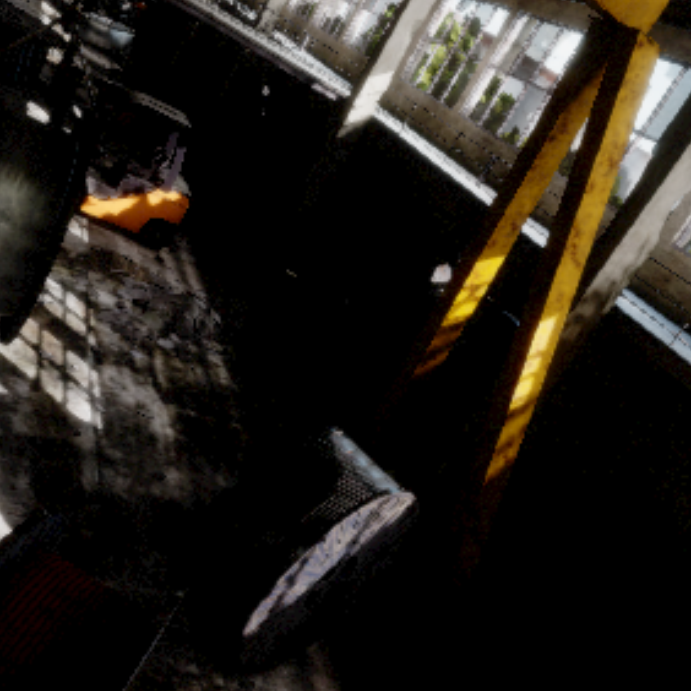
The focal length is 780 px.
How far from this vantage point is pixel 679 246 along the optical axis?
40.0ft

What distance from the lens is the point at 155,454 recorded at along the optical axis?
29.9 feet

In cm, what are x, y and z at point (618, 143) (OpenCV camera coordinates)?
(261, -191, 744)

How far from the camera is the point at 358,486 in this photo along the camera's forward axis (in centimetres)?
641

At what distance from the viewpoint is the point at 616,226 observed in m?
8.87

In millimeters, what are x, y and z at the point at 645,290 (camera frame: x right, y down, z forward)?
(4742, -845, 12189)

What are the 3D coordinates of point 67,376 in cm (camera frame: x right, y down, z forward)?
(-334, 39, 960)

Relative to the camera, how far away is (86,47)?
30.4 meters

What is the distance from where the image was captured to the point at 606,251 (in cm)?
888

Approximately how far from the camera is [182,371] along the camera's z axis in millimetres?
11297

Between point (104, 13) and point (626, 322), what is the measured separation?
103ft

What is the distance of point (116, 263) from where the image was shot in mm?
13497

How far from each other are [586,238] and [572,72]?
1.74 m

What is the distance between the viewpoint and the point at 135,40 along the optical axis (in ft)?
121
